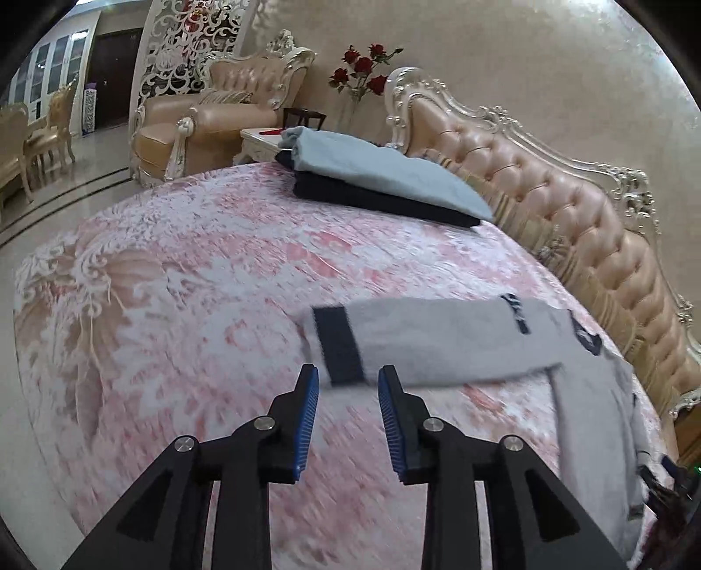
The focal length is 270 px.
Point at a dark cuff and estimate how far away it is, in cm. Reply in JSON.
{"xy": [339, 346], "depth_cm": 20.0}
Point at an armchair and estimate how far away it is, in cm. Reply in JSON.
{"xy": [210, 123], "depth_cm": 92.1}
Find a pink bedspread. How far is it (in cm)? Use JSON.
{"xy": [174, 263], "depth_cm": 20.3}
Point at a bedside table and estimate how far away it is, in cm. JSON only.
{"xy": [259, 140], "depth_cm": 98.9}
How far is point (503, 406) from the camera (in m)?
0.210
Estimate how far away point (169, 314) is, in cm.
17.1
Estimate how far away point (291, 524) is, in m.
0.109
